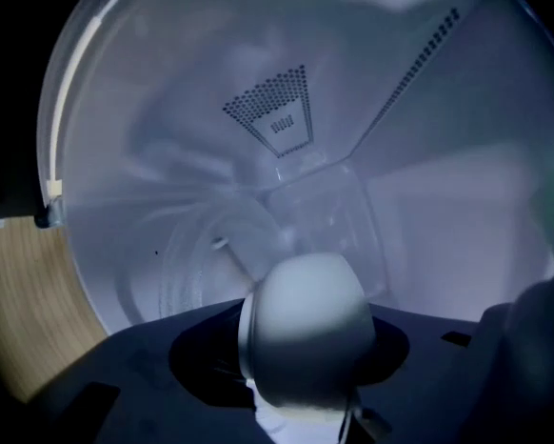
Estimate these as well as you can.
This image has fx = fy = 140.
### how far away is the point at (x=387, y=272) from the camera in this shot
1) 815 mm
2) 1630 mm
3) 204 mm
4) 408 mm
3) 204 mm

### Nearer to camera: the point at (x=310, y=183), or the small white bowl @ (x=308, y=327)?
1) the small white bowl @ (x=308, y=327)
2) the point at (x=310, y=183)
1) the small white bowl @ (x=308, y=327)

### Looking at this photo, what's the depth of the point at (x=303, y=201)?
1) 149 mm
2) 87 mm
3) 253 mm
3) 253 mm

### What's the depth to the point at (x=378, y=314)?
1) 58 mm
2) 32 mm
1) 58 mm

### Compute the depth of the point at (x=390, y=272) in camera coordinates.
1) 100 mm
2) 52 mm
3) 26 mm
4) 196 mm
4) 196 mm

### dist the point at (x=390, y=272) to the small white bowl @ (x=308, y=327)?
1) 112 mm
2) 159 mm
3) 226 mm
3) 226 mm

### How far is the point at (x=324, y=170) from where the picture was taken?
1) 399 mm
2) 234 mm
2) 234 mm

